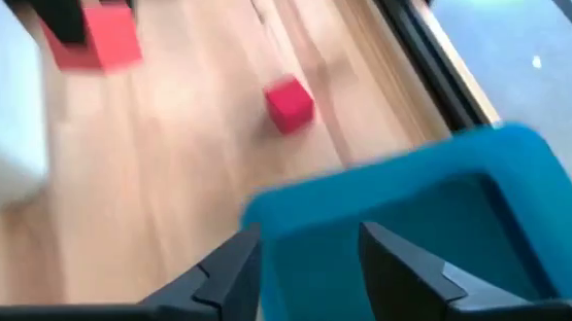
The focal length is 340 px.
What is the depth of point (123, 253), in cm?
24.9
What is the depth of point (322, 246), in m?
0.24
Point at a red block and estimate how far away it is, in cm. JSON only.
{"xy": [289, 99], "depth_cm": 25.8}
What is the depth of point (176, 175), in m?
0.27
